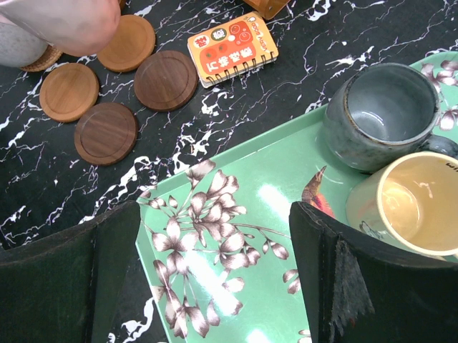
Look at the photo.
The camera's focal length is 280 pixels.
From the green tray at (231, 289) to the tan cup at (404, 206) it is 21 centimeters.
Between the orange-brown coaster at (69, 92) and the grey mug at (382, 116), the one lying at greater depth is the orange-brown coaster.
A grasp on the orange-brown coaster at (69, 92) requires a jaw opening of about 9 centimeters.
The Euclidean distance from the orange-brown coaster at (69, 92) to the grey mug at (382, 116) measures 41 centimeters.
